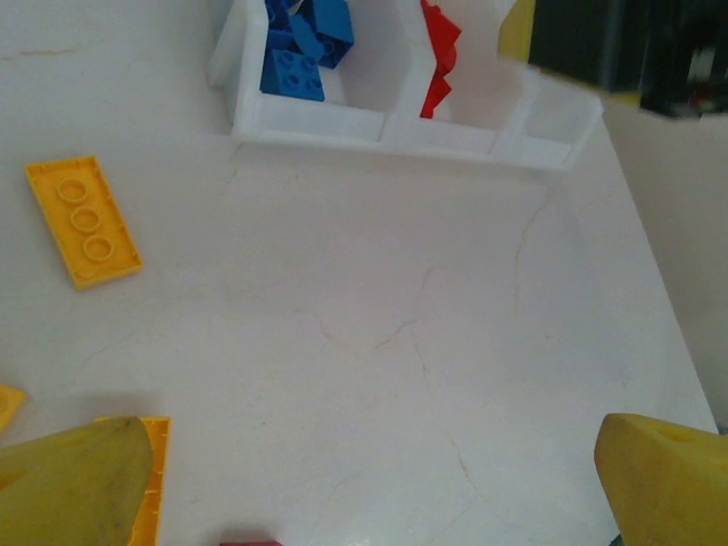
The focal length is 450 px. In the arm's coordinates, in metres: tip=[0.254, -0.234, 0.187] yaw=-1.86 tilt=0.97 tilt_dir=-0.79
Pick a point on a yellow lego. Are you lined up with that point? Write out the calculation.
Yellow lego: at (97, 247)
Going straight down, the gripper lands at: (179, 442)
Offset right in the picture ~ -0.054 m
Offset up in the picture ~ 0.091 m
Picture right, in the arm's axes = (cos(yaw), sin(yaw)) = (cos(-1.86), sin(-1.86)) = (-0.285, -0.958)
Picture up, in the arm's axes = (-sin(yaw), cos(yaw)) = (0.958, -0.285)
Move = offset right * picture right + offset up * picture up = -0.054 * (-0.285, -0.958) + 0.091 * (0.958, -0.285) = (0.103, 0.026) m
Goal = tip + move = (0.254, -0.234) + (0.103, 0.026) = (0.357, -0.208) m
Distance to move = sqrt(0.103**2 + 0.026**2) = 0.106 m
Lined up (within 0.02 m)? 0.106 >= 0.02, so no
